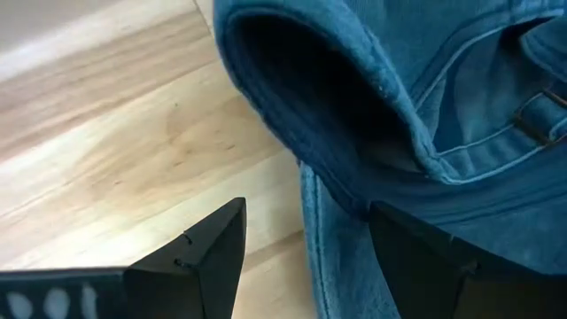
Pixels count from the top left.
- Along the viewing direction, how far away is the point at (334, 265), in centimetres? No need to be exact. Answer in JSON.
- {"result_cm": 13}
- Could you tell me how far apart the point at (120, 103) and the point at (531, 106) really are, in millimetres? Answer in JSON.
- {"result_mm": 167}
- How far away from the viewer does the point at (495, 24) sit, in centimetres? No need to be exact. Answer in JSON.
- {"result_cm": 10}
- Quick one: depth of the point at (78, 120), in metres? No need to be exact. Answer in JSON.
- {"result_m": 0.10}
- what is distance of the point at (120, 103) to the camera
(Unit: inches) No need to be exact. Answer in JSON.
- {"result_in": 4}
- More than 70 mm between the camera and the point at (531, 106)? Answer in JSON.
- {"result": true}
